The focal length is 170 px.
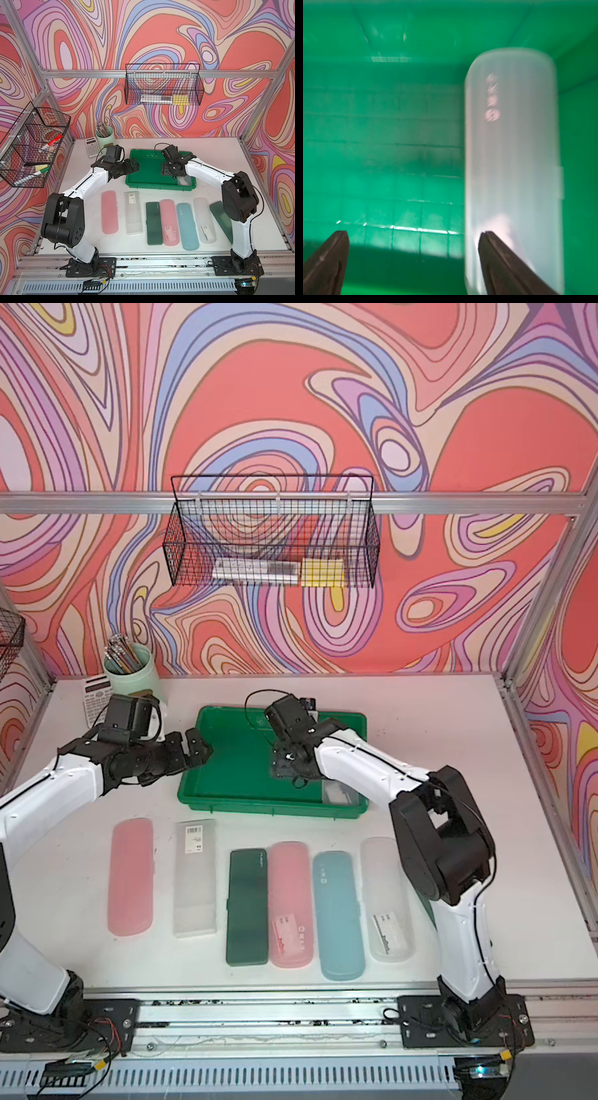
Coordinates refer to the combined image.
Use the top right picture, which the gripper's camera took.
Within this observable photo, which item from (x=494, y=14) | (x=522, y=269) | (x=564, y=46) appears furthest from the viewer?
(x=564, y=46)

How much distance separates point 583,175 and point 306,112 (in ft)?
0.84

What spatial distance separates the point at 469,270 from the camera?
14.6cm

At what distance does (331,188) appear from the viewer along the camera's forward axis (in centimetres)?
15.2

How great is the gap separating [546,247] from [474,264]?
0.204 feet

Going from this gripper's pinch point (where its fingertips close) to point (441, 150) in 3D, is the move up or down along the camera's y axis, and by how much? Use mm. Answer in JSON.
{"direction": "up", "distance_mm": 48}

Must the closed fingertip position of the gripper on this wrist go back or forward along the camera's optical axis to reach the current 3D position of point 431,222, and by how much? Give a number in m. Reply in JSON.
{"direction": "forward", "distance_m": 0.069}

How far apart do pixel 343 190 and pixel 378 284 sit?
3.68 inches

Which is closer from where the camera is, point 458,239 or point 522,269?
point 522,269

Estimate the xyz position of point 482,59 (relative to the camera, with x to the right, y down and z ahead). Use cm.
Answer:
(2.8, -7.6, 16.1)

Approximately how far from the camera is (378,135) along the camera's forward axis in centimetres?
16.2

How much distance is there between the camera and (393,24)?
0.405 feet

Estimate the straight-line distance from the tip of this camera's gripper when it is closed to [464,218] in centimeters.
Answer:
8.0

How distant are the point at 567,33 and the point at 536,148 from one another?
8.6 centimetres

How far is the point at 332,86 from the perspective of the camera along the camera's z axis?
0.515 ft

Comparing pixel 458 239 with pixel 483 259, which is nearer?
pixel 483 259

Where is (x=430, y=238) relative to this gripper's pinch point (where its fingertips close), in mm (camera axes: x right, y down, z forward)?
(-3, 32, 68)

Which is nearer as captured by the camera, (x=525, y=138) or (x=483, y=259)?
(x=483, y=259)

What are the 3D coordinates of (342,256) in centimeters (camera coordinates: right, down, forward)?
(-5.6, 5.3, 7.6)

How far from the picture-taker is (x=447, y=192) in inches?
6.57

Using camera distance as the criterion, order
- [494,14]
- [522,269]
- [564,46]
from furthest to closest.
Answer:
1. [564,46]
2. [494,14]
3. [522,269]

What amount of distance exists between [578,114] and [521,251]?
0.373ft

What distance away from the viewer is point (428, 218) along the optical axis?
0.16 metres

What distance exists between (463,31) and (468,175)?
0.11 m

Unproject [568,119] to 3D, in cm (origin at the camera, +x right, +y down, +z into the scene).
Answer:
(9.4, -2.1, 15.6)

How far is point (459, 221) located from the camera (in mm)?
166

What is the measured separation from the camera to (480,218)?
15.1 centimetres
